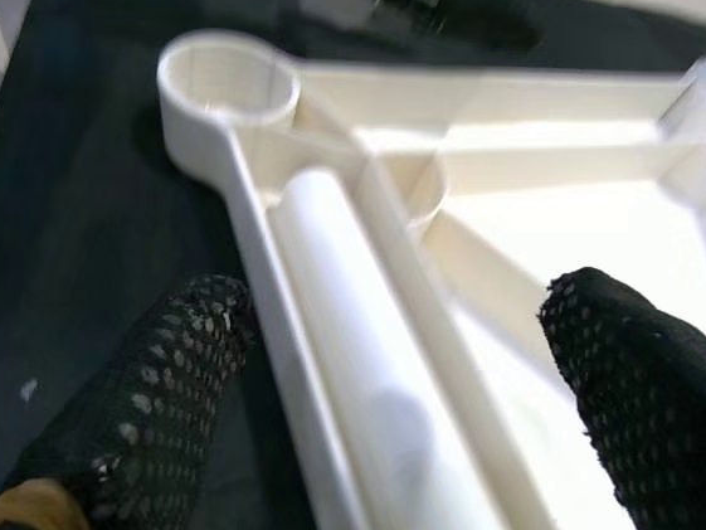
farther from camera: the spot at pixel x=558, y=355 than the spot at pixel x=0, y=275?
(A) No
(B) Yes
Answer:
A
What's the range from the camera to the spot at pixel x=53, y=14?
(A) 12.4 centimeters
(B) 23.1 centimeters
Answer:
B
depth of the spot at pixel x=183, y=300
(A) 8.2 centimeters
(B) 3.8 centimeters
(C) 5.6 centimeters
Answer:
A
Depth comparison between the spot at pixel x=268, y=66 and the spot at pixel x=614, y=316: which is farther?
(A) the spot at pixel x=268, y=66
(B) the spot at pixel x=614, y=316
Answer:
A
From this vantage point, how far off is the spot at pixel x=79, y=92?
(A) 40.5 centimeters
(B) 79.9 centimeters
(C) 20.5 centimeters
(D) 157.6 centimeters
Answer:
C
